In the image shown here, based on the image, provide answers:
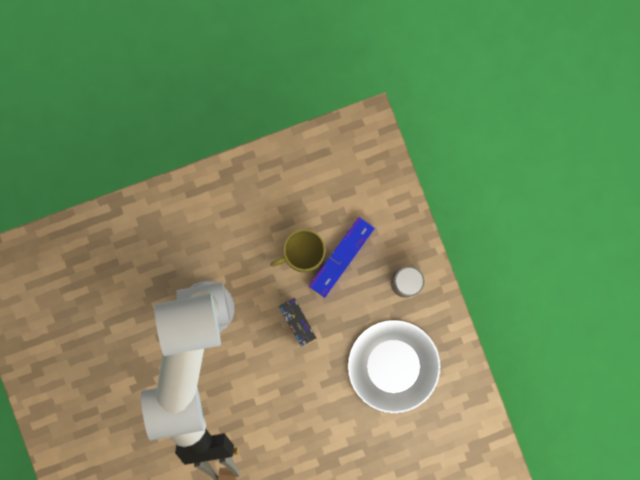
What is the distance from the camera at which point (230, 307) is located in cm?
309.8

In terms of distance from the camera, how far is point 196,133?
4.092m

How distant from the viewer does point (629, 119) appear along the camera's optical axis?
4.120 m

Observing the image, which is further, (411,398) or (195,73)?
(195,73)

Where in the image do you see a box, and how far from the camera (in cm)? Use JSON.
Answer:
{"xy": [297, 322], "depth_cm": 296.3}

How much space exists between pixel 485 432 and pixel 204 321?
3.180 feet

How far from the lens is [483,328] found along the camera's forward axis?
407.1cm

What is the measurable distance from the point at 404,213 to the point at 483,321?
100.7 centimetres

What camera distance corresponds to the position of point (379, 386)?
10.250 ft

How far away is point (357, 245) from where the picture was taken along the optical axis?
3.110m

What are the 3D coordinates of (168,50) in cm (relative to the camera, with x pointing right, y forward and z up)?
(-44.7, 410.7, 55.9)

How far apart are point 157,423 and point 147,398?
50mm

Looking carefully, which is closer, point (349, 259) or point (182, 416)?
point (182, 416)

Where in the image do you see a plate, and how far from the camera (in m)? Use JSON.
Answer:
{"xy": [394, 366], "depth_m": 3.128}

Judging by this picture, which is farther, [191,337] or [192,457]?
[192,457]

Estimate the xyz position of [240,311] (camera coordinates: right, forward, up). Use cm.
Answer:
(-17.9, 313.3, -16.1)

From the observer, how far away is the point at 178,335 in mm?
2399

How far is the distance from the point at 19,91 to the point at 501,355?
1.611m

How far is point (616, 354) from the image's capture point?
4.074m
